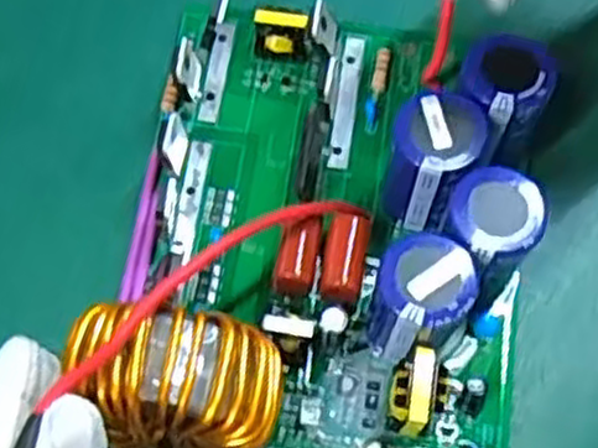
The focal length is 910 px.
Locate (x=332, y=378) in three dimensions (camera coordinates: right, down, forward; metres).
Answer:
(0.011, 0.052, 0.307)

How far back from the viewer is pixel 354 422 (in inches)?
11.87

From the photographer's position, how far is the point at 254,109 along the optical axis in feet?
1.133

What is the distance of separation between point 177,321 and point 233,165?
0.094m

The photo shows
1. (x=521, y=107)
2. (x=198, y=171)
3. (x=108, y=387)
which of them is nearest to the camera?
(x=108, y=387)

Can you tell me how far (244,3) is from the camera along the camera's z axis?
0.367 m

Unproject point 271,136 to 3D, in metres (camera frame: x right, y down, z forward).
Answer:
(-0.010, -0.032, 0.341)

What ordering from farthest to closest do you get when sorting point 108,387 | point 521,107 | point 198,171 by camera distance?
point 198,171, point 521,107, point 108,387

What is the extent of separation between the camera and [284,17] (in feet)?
1.111

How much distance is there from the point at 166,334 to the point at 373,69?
0.146m

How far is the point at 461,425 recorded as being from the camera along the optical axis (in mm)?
302

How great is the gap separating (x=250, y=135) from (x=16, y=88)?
0.314 feet

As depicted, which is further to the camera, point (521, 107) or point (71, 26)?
point (71, 26)

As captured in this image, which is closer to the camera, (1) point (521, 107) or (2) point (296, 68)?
(1) point (521, 107)

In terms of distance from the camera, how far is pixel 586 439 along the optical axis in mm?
307

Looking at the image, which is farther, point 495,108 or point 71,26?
point 71,26

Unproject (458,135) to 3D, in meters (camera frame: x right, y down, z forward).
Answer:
(0.050, -0.027, 0.286)

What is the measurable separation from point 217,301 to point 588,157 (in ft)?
0.496

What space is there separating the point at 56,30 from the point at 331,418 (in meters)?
0.186

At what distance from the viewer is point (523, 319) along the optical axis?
12.68 inches

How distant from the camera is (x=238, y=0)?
36.6 centimetres

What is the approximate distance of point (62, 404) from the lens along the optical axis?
21.1cm
